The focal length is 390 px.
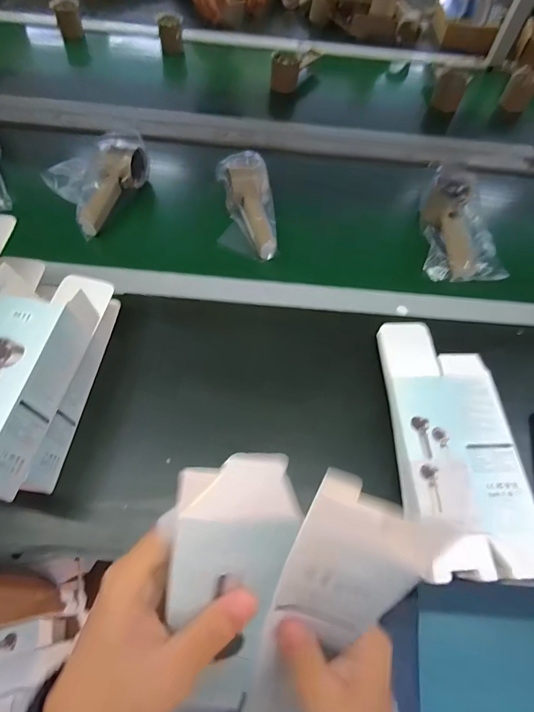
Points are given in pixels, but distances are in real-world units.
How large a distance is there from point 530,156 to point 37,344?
87.4cm

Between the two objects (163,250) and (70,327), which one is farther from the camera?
(163,250)

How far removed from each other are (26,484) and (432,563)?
367mm

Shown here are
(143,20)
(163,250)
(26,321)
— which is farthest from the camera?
(143,20)

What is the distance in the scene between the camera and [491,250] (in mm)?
560

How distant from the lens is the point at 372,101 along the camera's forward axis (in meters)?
1.022

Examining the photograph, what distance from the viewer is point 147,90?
1.042 m

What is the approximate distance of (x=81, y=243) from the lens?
1.766 ft

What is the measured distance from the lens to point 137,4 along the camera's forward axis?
3.505ft

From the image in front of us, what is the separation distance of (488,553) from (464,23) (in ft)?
3.730

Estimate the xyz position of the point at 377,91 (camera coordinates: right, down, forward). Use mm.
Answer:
(286, -689, 1006)

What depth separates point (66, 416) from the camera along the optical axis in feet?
1.257

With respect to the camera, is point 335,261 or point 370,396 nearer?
point 370,396

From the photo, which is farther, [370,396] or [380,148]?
[380,148]

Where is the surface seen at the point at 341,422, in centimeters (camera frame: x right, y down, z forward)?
(8.9, 8.0, 46.3)

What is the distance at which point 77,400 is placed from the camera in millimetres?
403

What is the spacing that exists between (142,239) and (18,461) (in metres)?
0.412

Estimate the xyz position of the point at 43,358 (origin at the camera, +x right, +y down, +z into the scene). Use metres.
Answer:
(-0.190, 0.002, 0.329)

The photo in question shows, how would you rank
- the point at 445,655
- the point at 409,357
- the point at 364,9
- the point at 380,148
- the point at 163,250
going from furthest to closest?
the point at 445,655
the point at 364,9
the point at 380,148
the point at 163,250
the point at 409,357

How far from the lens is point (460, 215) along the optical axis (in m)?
0.570

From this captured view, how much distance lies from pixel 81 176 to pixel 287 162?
0.408 m

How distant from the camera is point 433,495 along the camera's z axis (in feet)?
1.226

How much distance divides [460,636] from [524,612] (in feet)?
0.924
